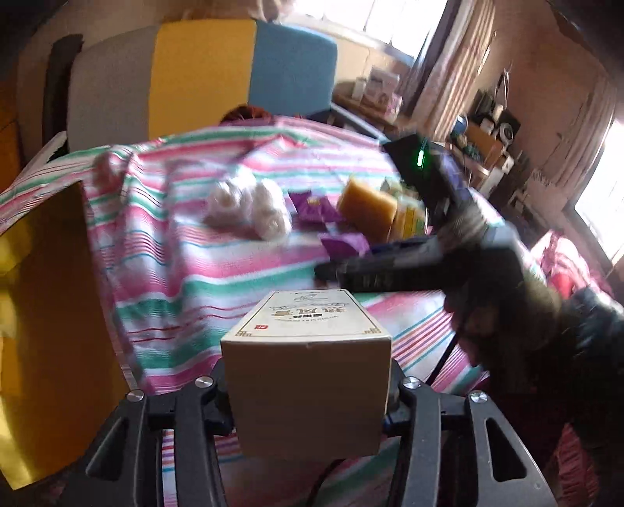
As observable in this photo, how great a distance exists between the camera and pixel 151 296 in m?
0.17

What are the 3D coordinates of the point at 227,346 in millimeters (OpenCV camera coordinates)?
(-24, 23, 69)

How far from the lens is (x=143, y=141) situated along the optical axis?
0.64m

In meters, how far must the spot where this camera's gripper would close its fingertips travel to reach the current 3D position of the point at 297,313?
0.04

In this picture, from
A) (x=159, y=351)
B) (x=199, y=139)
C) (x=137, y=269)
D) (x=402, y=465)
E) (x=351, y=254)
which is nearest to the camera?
(x=402, y=465)

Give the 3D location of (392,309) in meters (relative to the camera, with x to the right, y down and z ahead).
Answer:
(0.086, 0.037, 0.229)

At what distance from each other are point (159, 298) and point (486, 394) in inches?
8.63

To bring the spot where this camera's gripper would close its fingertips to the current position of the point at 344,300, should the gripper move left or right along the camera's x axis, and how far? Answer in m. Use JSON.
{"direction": "right", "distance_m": 0.020}

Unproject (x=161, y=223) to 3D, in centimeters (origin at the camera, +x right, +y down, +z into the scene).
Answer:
(-16.6, -5.6, 23.4)

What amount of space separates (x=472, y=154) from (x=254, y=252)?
74.93 inches

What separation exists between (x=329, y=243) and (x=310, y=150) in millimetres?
291

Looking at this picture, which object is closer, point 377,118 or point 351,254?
point 351,254

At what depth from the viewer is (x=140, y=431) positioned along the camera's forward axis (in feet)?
0.16

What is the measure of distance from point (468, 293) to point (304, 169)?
1.079 feet

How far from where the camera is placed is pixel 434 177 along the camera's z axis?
122 mm

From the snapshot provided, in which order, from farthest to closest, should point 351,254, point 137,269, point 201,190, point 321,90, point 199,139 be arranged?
point 321,90
point 199,139
point 201,190
point 351,254
point 137,269

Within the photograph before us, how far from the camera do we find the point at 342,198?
0.29 m

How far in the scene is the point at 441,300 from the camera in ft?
0.84

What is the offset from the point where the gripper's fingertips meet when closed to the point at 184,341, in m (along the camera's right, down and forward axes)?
(-0.089, 0.015, 0.024)

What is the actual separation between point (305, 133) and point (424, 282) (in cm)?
41.8

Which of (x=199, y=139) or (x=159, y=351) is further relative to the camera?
(x=199, y=139)

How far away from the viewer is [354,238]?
242 millimetres

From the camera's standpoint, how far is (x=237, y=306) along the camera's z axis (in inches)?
7.33

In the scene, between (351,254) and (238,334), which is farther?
(351,254)

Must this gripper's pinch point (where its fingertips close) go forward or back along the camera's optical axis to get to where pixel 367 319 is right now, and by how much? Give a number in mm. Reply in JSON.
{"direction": "back", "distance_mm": 44}

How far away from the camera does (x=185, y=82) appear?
1.847ft

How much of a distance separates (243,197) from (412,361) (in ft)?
0.76
